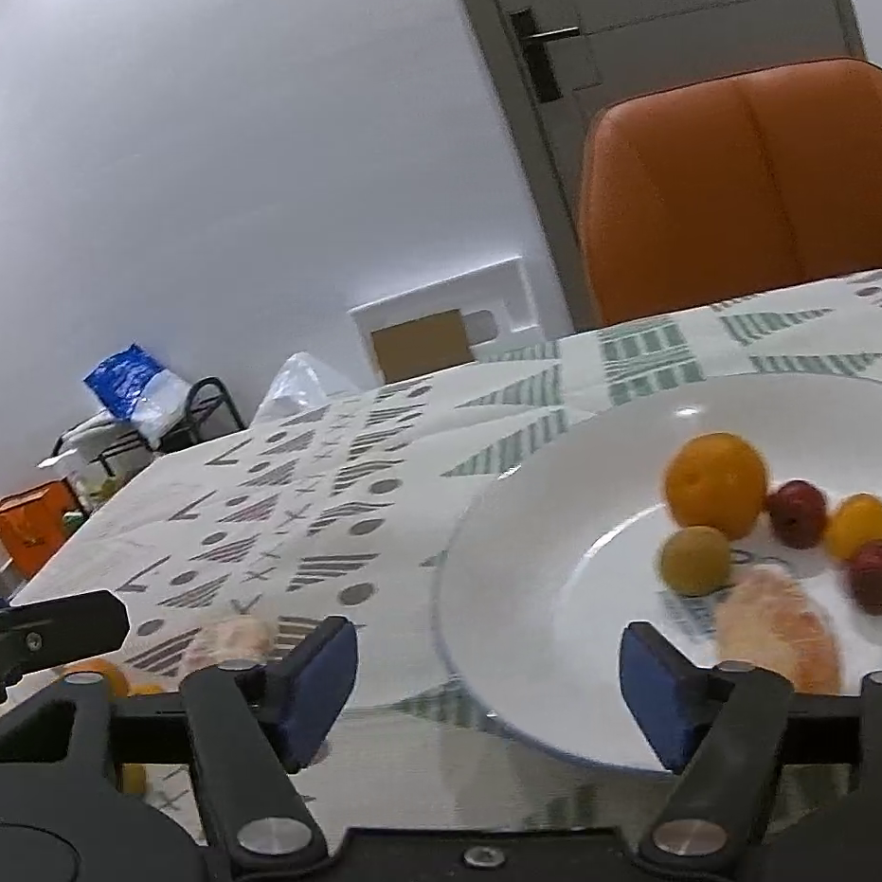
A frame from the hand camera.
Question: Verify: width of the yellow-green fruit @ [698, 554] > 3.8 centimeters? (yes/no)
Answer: no

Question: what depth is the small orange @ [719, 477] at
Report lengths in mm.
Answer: 254

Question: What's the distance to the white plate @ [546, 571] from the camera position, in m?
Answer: 0.280

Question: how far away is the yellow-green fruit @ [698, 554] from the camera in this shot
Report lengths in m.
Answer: 0.242

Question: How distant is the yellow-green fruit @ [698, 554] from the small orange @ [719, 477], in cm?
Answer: 3.2

